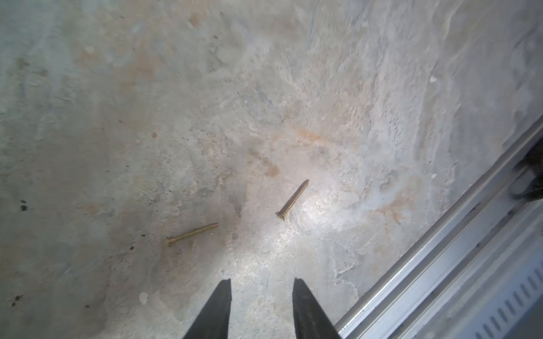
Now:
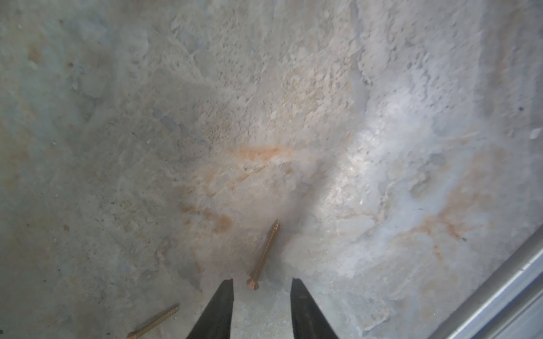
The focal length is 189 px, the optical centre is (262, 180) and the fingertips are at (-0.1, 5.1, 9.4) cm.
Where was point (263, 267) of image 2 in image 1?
[288, 210]
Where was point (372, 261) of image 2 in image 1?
[353, 223]
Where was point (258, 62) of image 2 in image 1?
[323, 88]
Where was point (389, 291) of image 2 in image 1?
[358, 247]
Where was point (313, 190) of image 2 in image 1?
[332, 168]
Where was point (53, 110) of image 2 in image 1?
[189, 55]
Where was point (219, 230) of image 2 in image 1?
[269, 174]
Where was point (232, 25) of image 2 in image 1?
[316, 64]
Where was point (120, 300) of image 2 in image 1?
[171, 207]
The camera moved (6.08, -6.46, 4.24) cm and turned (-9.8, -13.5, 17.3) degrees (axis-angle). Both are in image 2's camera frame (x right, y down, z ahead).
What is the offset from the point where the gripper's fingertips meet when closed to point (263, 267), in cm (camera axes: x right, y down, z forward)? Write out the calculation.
Match in image 1: (288, 210)
Lens distortion: small
Corrected for the turn = (288, 210) rotated by (9.8, 13.5, -17.3) degrees = (338, 162)
Disparity in y = 162 − 267 = -105 px
Pixels from centre = 162 − 180 = -18 px
Depth = (focal length × move down − pixels from centre × move ahead) / disparity = (189 × (-6.46) − (-18) × 4.24) / (-105) = (-1220.94 − (-76.32)) / (-105) = -1144.62 / (-105) = 10.9 cm
Right of the camera ≈ 0.1 cm
Down from the camera ≈ 4.6 cm
From the fingertips = (right, down, depth) − fingertips = (0.1, 4.6, 10.9) − (-0.1, 5.1, 9.4) = (0.2, -0.5, 1.5) cm
If I closed now, would that point be between the fingertips? no
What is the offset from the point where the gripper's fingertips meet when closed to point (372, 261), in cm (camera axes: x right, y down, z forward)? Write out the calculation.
Match in image 1: (353, 223)
Lens distortion: small
Corrected for the turn = (353, 223) rotated by (9.8, 13.5, -17.3) degrees = (419, 154)
Disparity in y = 154 − 261 = -107 px
Pixels from centre = 154 − 180 = -26 px
Depth = (focal length × move down − pixels from centre × move ahead) / disparity = (189 × (-6.46) − (-26) × 4.24) / (-107) = (-1220.94 − (-110.24)) / (-107) = -1110.7 / (-107) = 10.4 cm
Right of the camera ≈ 6.1 cm
Down from the camera ≈ 4.1 cm
From the fingertips = (right, down, depth) − fingertips = (6.1, 4.1, 10.4) − (-0.1, 5.1, 9.4) = (6.2, -1.0, 1.0) cm
If I closed now, would that point be between the fingertips? no
